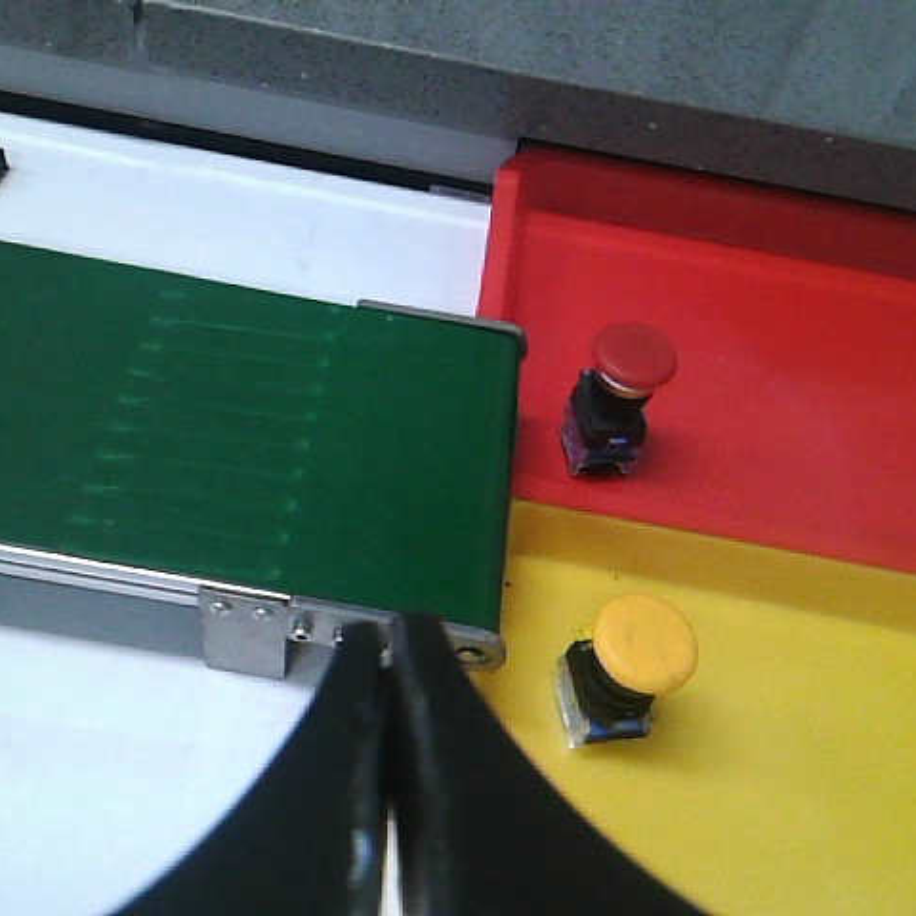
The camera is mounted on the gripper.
[request] Suppose the photo is turned upside down. Does the yellow button at <642, 647> end up nearer the bottom than the red button at <632, 361>?
[reply] No
[request] Is the right half of the image free of the yellow button at <642, 647>?
[reply] No
